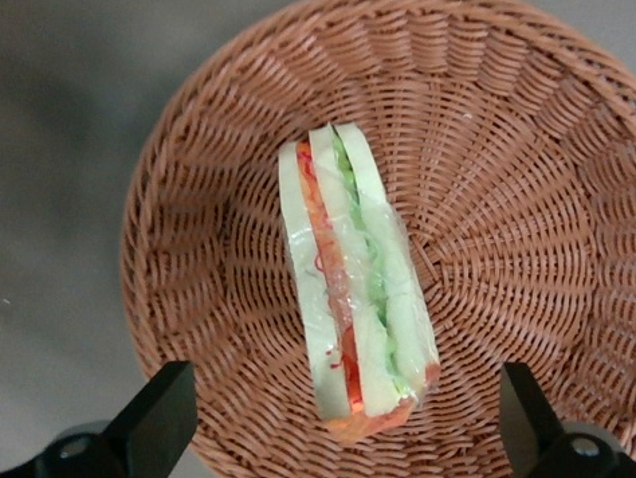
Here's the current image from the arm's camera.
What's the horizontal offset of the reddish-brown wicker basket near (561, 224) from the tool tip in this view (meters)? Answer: right 0.107
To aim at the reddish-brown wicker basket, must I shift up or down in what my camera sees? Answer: up
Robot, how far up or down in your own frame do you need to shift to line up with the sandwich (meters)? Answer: up 0.008
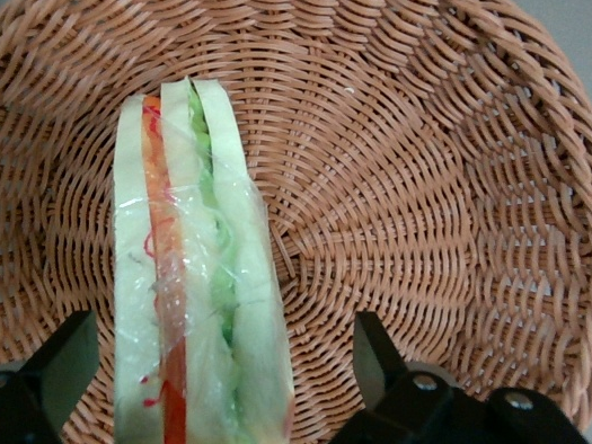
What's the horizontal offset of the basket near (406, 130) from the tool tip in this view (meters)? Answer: right 0.081
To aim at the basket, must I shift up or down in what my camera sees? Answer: up
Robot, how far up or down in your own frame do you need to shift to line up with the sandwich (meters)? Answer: up 0.029
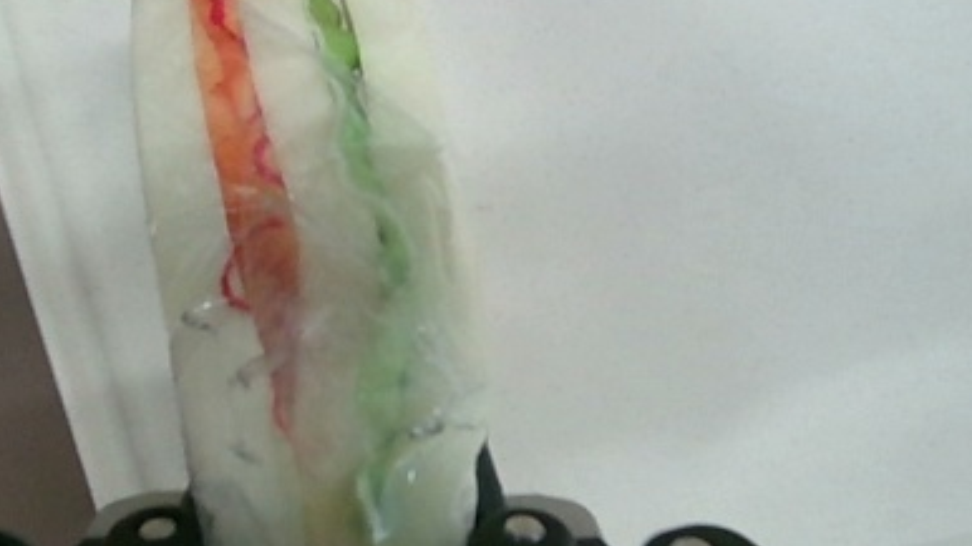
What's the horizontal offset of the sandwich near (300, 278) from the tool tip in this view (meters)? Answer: left 0.005
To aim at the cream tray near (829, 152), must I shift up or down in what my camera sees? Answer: up
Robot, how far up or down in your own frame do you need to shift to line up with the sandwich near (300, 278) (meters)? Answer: up 0.040
